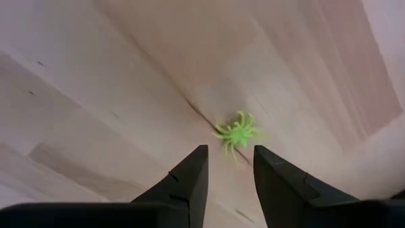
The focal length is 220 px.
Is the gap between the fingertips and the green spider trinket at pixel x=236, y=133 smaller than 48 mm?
yes
